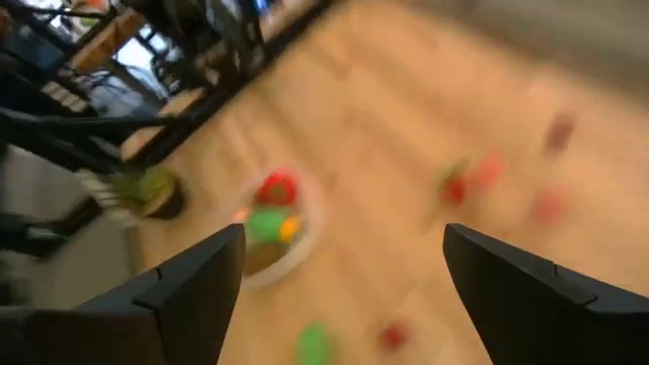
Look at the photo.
In this photo, does pixel 278,341 lie less than 20 cm from the point the shot was taken from? Write 1 for yes and 0 for no.

0

i need the depth for pixel 591,140

38.0 cm.

Camera-to-pixel 431,159 range?

45.6 cm.

i need the depth for pixel 574,236

34.4 cm.

Straight-line distance, pixel 431,159 to pixel 390,261?

15.0 cm.

